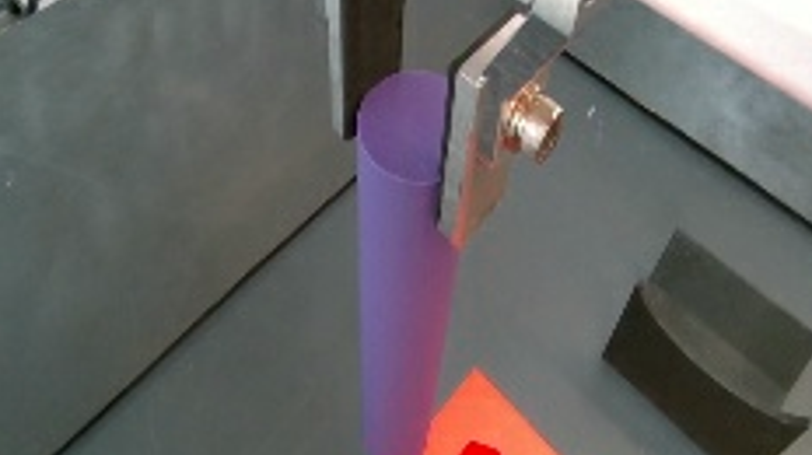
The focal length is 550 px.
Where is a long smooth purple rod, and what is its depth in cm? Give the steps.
Location: (397, 288)
Endpoints: (358, 273), (453, 273)
Size in pixels = 453 - 358 = 95 px
True size ≈ 3.1 cm
Depth = focal length · true size / size in pixels = 550 · 3.1 / 95 = 17.9 cm
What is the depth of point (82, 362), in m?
0.403
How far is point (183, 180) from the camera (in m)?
0.441
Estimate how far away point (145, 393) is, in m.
0.424
